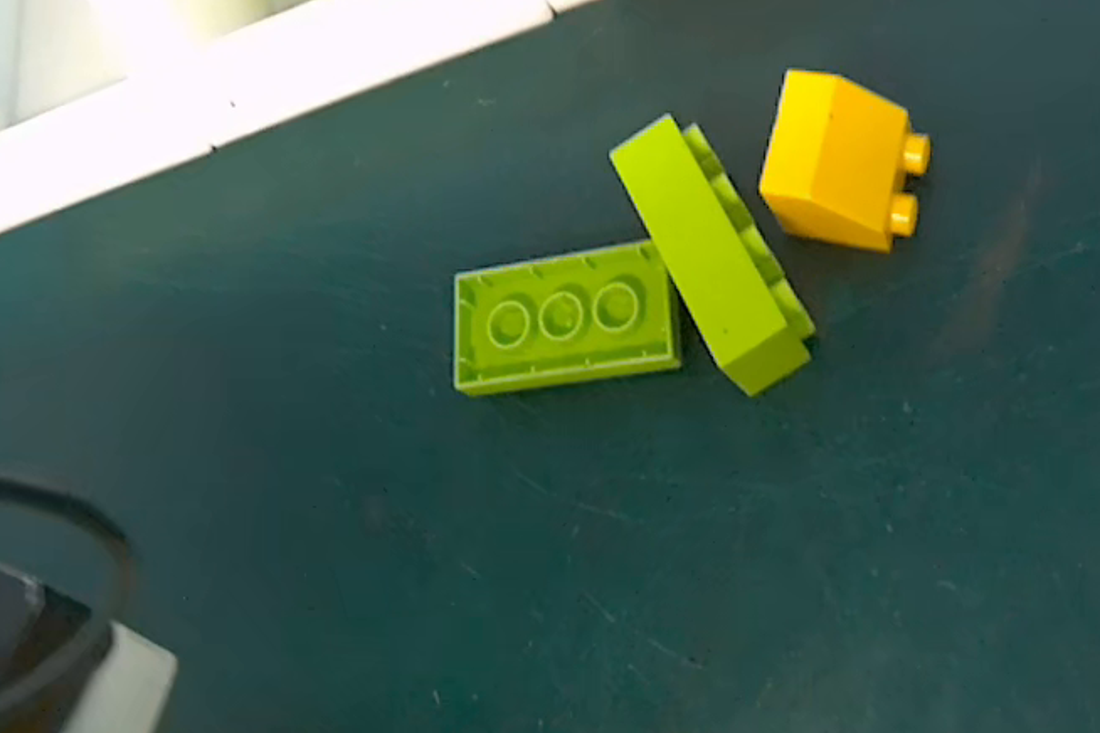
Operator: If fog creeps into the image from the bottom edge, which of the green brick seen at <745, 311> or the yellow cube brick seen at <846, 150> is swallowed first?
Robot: the green brick
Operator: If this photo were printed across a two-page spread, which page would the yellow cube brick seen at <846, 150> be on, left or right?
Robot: right
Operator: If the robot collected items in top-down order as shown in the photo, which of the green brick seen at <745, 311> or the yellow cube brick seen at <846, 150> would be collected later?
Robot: the green brick
